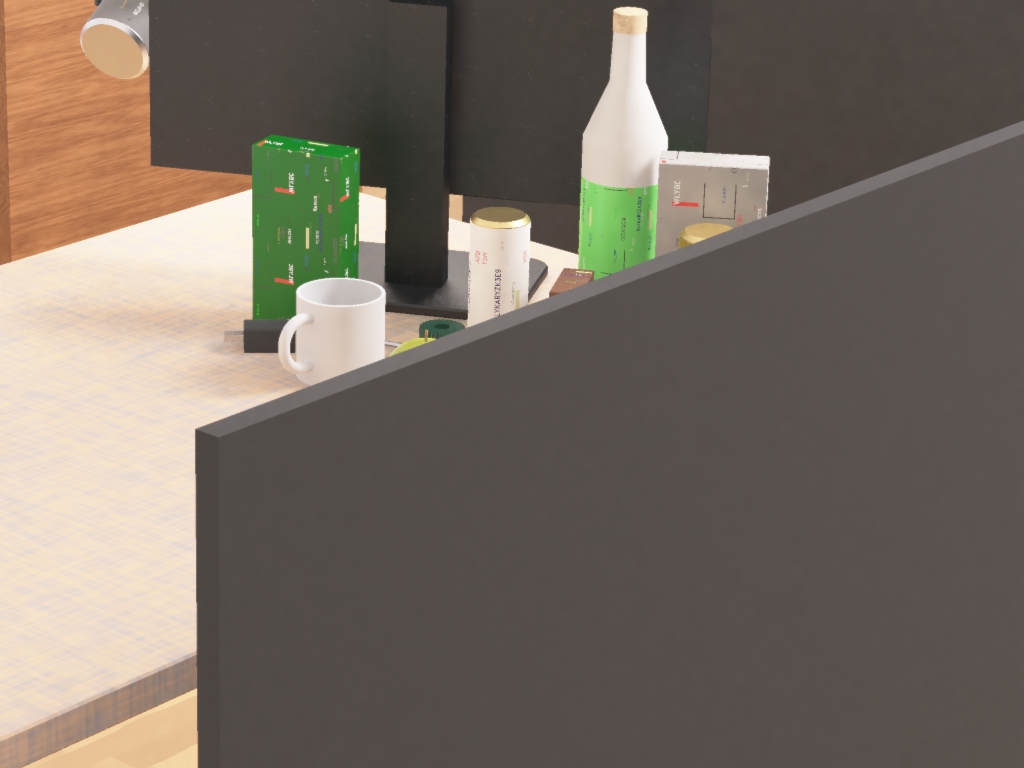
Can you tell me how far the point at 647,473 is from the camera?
2335 mm

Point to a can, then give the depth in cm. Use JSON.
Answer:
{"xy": [498, 262], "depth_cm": 286.6}

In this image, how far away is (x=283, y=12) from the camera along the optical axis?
3.04 metres

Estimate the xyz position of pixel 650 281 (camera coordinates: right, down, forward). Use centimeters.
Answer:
(9.6, -7.1, 227.9)

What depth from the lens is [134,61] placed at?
3.23 metres

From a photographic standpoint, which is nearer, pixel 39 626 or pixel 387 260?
pixel 39 626

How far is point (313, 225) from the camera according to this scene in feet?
9.61

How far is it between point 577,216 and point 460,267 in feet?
1.51

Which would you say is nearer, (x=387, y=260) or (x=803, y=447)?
(x=803, y=447)

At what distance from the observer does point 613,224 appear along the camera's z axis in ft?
9.58

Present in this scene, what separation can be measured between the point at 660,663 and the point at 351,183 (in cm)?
69.0

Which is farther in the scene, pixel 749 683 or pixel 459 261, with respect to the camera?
pixel 459 261

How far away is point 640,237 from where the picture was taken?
9.605ft

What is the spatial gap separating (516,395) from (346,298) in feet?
2.35

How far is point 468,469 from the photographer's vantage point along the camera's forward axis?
2.17 metres

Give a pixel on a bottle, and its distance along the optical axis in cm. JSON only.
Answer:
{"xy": [621, 159], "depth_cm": 289.9}

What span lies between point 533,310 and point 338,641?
266mm

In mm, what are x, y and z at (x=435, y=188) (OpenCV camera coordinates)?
(-71, -181, 3036)

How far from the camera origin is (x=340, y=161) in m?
2.90
